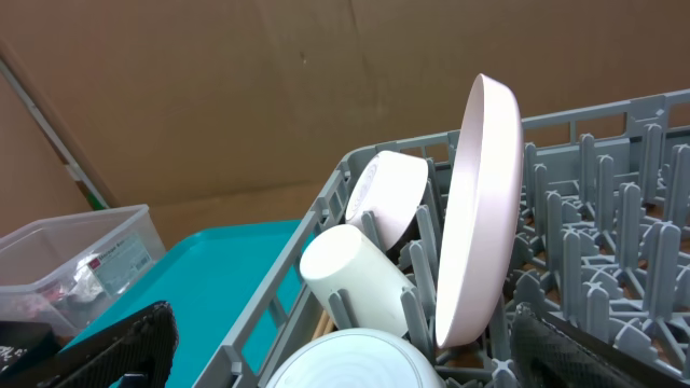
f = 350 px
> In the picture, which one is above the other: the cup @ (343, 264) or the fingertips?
The cup @ (343, 264)
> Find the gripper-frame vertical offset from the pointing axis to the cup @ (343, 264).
8.2 cm down
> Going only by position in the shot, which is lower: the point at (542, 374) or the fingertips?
The point at (542, 374)
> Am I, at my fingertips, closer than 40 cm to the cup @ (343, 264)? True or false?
True
